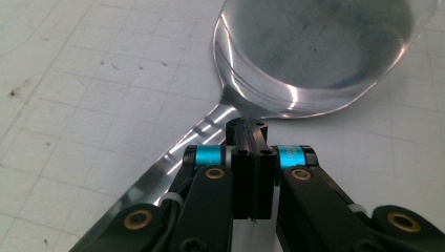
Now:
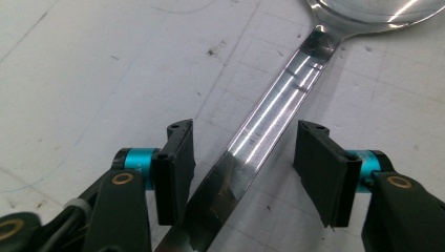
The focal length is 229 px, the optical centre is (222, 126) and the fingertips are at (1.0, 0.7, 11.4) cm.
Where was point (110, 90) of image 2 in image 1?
out of view
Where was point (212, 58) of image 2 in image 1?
[13, 99]
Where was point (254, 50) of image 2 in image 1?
[57, 85]
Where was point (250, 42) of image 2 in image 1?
[54, 76]
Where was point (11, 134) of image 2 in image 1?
out of view
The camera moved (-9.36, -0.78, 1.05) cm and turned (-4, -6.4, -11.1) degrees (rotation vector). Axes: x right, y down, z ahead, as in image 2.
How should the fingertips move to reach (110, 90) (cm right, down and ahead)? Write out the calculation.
Match in image 1: out of view, so can't triangulate
Depth by eye ≈ 12.6 cm
Right of the camera = (x - centre x) * depth / focal length = (110 - 222) * 12.6 / 229 = -6.2 cm
Down from the camera = (y - centre y) * depth / focal length = (90 - 126) * 12.6 / 229 = -2.0 cm
Offset = (right, down, depth) - fingertips = (-6.2, -2.0, 12.6) - (1.0, 0.7, 11.4) = (-7.2, -2.7, 1.2) cm
Would closing now pinch that exact spot? no
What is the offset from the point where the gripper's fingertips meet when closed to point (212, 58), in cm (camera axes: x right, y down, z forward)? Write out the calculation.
Match in image 1: (13, 99)
Lens distortion: small
Without the rotation = (13, 99) rotated by (4, 6.4, 11.1) degrees = (62, 51)
Shift in x = 62 - 212 = -150 px
Pixels from centre = 62 - 222 = -160 px
Depth = (focal length * move right - pixels from centre * move ahead) / shift = (229 * (-9.36) - (-160) * 1.05) / (-150) = (-2143.44 - (-168)) / (-150) = -1975.44 / (-150) = 13.2 cm
Right of the camera = (x - centre x) * depth / focal length = (212 - 222) * 13.2 / 229 = -0.6 cm
Down from the camera = (y - centre y) * depth / focal length = (58 - 126) * 13.2 / 229 = -3.9 cm
Offset = (right, down, depth) - fingertips = (-0.6, -3.9, 13.2) - (1.0, 0.7, 11.4) = (-1.6, -4.6, 1.8) cm
Would closing now pinch that exact spot? no
